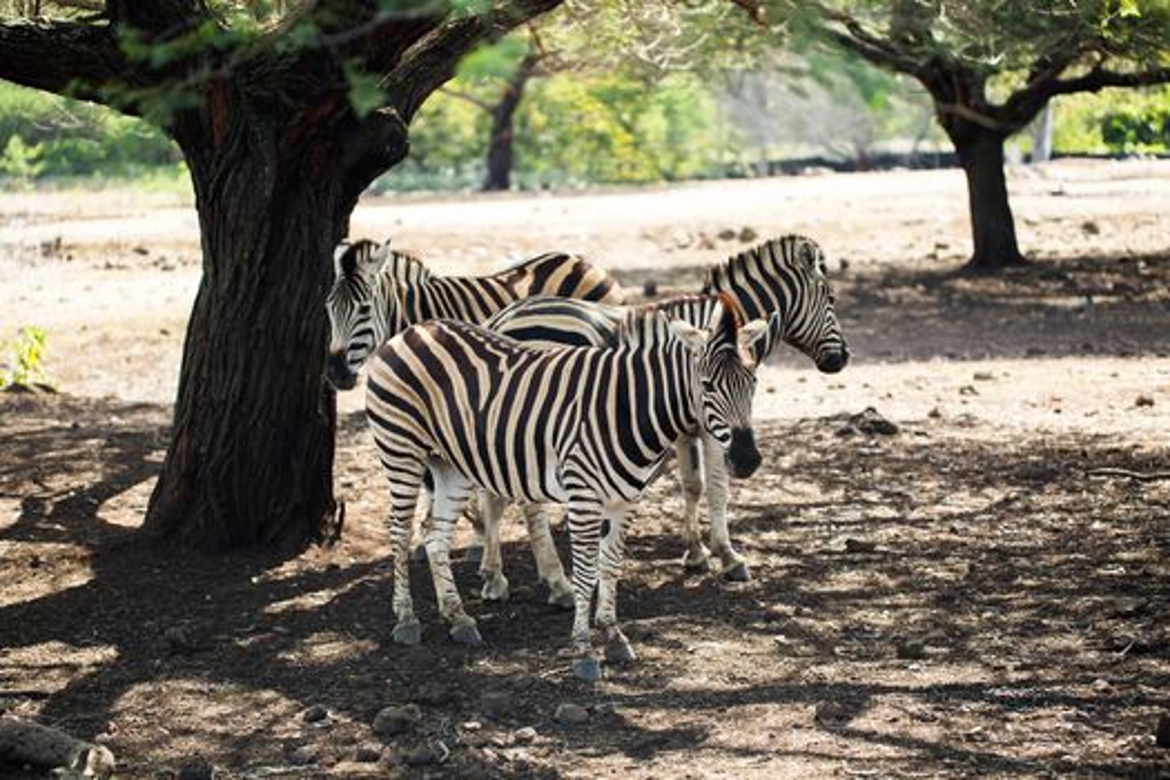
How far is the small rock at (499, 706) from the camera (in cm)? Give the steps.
Opposite edges: (479, 705), (515, 705)
True size ~ 14.8 cm
Size in the image = 515 - 479 = 36 px
Focal length ~ 3460 px
Depth = focal length * true size / size in the image = 3460 * 14.8 / 36 = 1422.4 cm
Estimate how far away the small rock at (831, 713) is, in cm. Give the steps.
Opposite edges: (813, 713), (853, 713)
True size ~ 16.1 cm
Size in the image = 853 - 813 = 40 px
Depth = focal length * true size / size in the image = 3460 * 16.1 / 40 = 1392.7 cm
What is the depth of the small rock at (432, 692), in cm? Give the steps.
Opposite edges: (415, 693), (454, 696)
True size ~ 17.1 cm
Size in the image = sqrt((454 - 415)**2 + (696 - 693)**2) = 39 px
Depth = focal length * true size / size in the image = 3460 * 17.1 / 39 = 1517.1 cm
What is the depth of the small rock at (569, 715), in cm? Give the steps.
Opposite edges: (553, 713), (590, 715)
True size ~ 15.2 cm
Size in the image = sqrt((590 - 553)**2 + (715 - 713)**2) = 37 px
Depth = focal length * true size / size in the image = 3460 * 15.2 / 37 = 1421.4 cm
